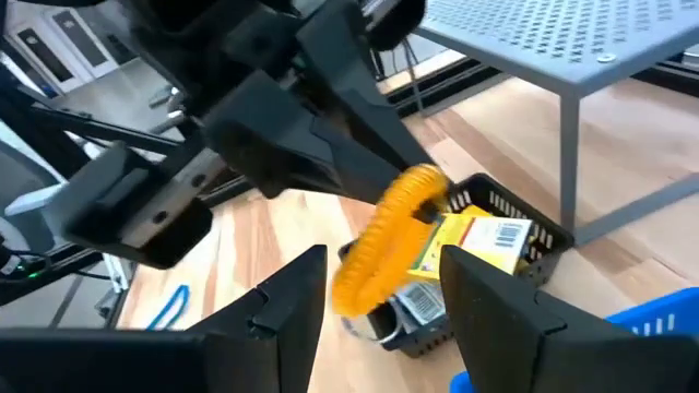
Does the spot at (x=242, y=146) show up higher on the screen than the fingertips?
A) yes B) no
A
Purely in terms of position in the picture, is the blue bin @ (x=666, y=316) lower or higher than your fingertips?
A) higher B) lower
B
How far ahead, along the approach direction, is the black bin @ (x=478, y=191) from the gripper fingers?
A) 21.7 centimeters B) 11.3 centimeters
A
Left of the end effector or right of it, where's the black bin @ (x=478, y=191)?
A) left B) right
B
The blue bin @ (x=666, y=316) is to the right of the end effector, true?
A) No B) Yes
B
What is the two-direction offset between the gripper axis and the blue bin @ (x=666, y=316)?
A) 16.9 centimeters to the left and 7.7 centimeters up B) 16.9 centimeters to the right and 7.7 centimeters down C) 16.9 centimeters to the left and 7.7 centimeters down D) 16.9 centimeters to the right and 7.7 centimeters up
B
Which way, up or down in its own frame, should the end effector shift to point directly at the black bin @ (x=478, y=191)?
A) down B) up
A
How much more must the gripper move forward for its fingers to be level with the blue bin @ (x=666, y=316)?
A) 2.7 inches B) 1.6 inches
A
